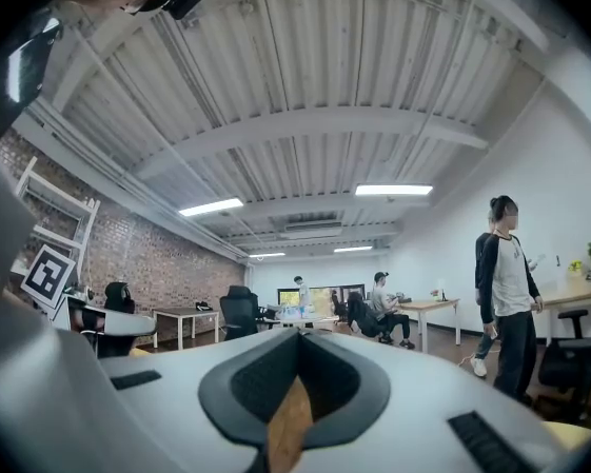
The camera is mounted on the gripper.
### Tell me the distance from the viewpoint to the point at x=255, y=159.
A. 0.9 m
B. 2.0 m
B

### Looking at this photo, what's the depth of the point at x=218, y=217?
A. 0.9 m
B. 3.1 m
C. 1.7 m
B

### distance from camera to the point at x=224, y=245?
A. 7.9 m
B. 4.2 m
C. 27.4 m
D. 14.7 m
B

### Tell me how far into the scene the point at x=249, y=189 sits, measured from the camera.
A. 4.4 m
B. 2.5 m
B

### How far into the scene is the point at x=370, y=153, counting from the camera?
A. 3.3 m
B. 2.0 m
B

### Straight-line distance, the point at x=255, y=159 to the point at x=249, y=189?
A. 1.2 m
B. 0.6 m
B

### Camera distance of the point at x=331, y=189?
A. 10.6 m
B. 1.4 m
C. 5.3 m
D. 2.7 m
D

